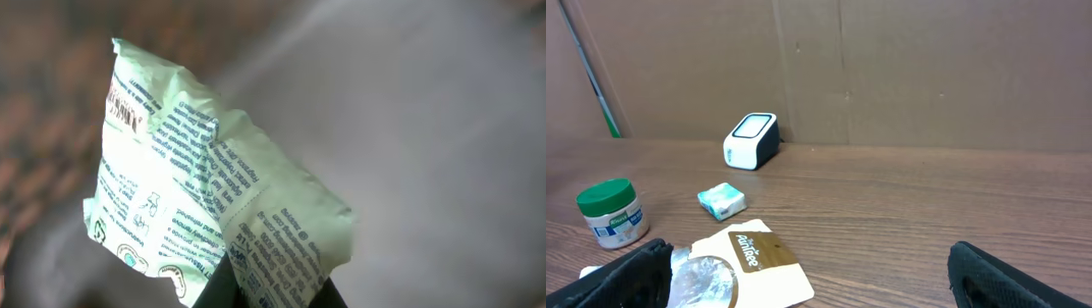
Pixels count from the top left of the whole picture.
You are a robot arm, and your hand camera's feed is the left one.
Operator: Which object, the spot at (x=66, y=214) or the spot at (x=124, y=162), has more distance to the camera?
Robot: The spot at (x=66, y=214).
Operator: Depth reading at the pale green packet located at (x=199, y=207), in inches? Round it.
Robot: 4 inches.
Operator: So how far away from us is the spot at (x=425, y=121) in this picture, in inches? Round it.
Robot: 9 inches.
